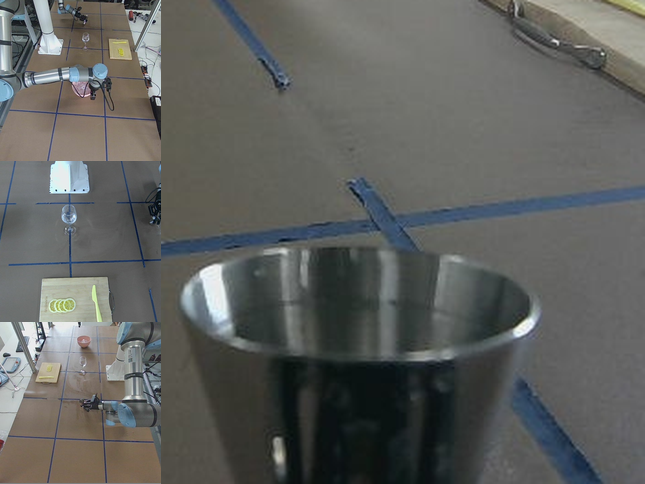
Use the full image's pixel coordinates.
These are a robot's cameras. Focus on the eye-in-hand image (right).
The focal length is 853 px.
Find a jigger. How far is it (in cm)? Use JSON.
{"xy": [356, 400], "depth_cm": 14.7}
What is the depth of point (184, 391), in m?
0.273
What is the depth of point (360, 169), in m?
0.416
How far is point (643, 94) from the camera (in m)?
0.513
